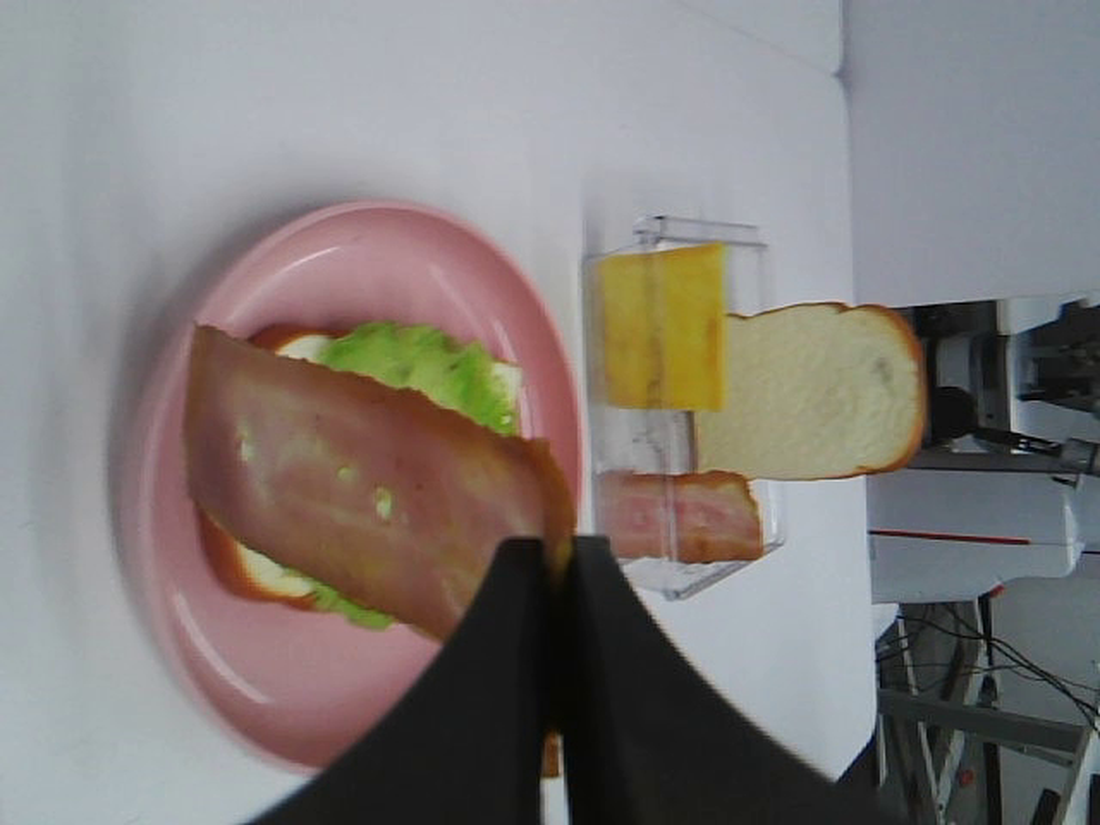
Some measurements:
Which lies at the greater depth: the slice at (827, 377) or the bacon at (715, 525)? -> slice
